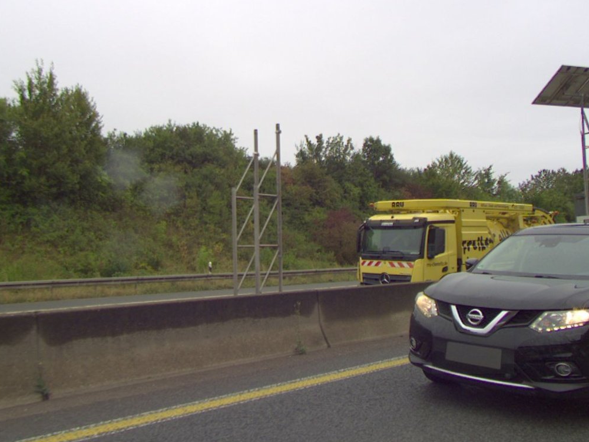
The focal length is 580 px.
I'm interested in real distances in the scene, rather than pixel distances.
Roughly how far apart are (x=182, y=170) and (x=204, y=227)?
4902mm

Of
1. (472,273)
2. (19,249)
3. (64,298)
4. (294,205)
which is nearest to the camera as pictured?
(472,273)

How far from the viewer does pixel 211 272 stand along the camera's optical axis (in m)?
29.0

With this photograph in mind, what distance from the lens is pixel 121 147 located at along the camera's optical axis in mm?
36973

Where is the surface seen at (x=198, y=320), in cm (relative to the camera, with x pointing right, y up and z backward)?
(-111, -110, -668)

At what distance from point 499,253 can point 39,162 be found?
29037mm

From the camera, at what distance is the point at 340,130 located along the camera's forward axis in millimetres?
53872

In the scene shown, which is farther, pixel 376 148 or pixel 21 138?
pixel 376 148

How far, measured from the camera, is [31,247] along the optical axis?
93.8 feet

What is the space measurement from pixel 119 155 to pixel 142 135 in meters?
2.18

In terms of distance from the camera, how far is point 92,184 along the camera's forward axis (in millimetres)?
34361

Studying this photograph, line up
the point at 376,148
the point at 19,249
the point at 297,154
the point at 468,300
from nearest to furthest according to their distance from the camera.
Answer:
the point at 468,300
the point at 19,249
the point at 297,154
the point at 376,148

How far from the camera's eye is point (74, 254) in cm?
2961

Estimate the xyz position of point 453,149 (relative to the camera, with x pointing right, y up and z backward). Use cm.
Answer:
(1660, 724, -6362)

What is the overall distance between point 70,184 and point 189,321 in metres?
27.4

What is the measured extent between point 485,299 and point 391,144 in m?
53.6

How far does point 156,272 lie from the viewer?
29.9 m

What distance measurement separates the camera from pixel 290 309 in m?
7.75

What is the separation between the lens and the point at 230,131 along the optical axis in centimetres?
4940

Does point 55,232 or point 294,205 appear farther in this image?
point 294,205

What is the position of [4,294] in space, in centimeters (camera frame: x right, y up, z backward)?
(-1129, -274, -2183)

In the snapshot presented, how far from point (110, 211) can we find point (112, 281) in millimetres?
11327
